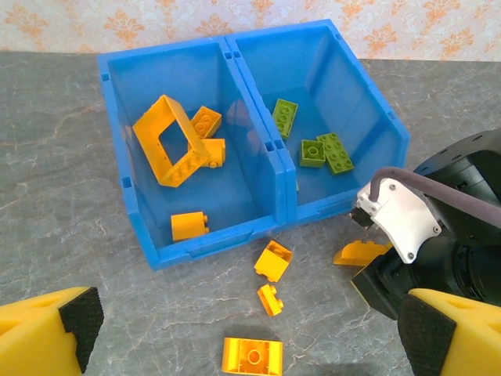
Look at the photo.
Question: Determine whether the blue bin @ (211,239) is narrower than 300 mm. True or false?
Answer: true

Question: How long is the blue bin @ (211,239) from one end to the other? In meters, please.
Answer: roughly 0.249 m

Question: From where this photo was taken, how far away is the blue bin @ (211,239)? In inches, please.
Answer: roughly 12.7 in

